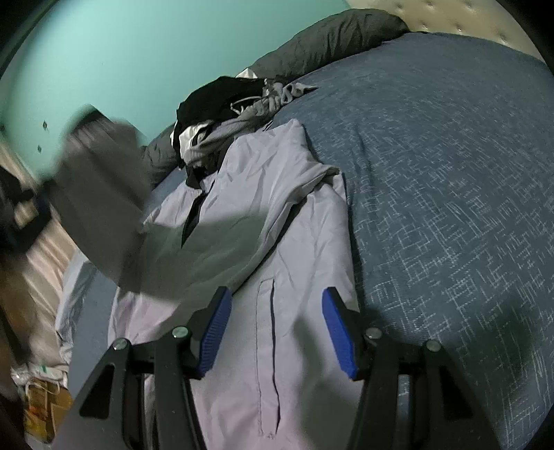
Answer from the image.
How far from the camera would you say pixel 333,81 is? The camera depth at pixel 333,81 is 0.501 m.
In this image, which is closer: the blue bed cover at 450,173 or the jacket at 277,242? Between the blue bed cover at 450,173 and the jacket at 277,242, the lens is nearest to the blue bed cover.
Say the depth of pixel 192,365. From the lens, pixel 192,365 is about 0.063 m away.
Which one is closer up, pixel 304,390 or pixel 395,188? For pixel 304,390 versus pixel 395,188, closer to the camera is pixel 304,390.
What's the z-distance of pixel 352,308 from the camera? In this image, the depth of pixel 352,308 is roughly 0.137 m.
